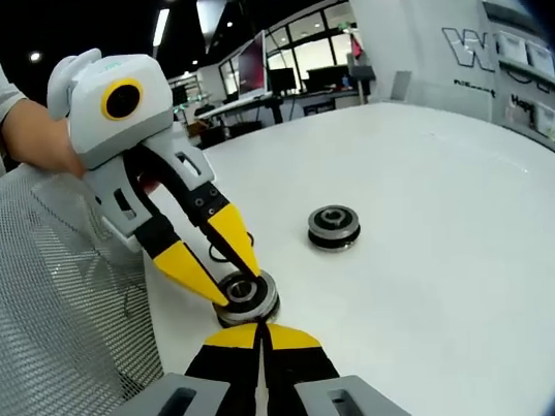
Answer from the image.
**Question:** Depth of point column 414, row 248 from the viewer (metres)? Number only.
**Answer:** 0.15

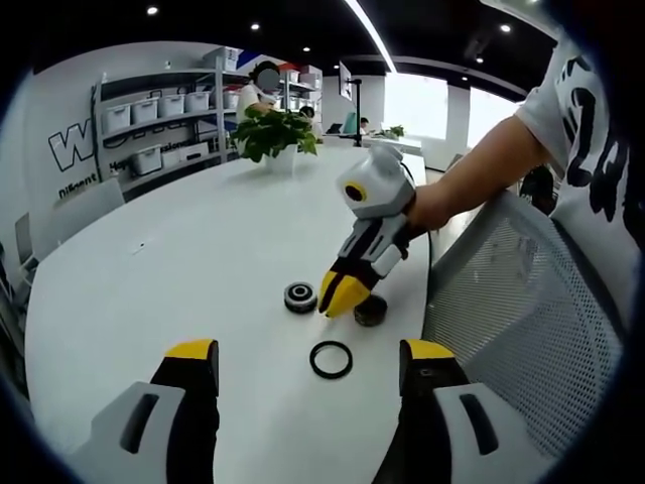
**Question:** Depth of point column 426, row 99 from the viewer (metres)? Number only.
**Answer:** 3.90

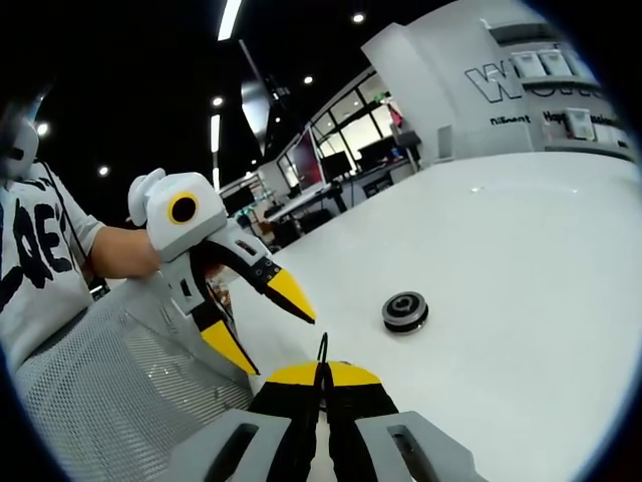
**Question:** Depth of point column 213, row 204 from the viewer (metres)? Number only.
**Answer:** 0.17

